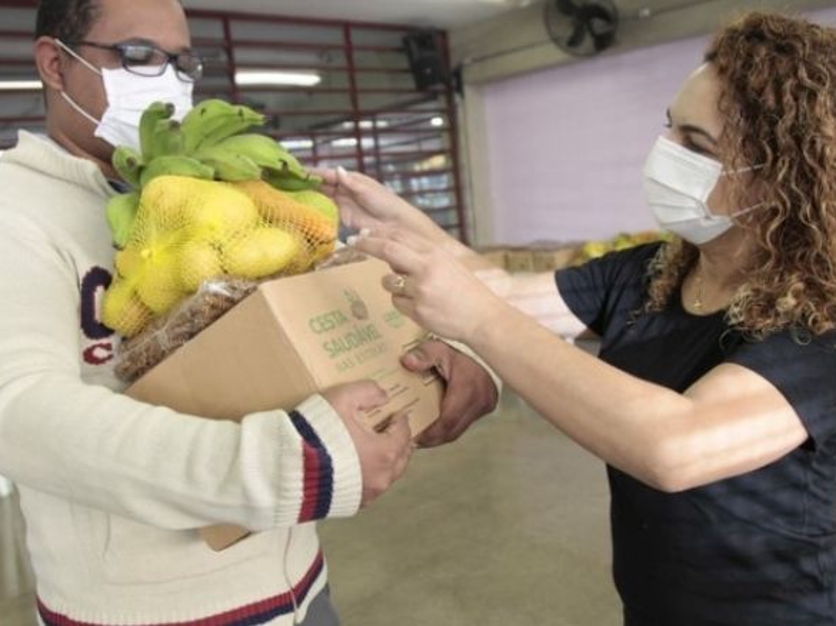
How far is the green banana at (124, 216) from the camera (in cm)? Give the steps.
Opposite edges: (125, 192), (118, 247)
True size ≈ 6.8 cm
Size in pixels = √((125 − 118)² + (247 − 192)²) = 55 px
Focal length ≈ 720 px
Distance = focal length × true size / size in pixels = 720 × 6.8 / 55 = 89.0 cm
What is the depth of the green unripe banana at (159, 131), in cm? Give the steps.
Opposite edges: (155, 102), (155, 157)
True size ≈ 7.2 cm
Size in pixels = 157 − 102 = 55 px
Distance = focal length × true size / size in pixels = 720 × 7.2 / 55 = 94.3 cm
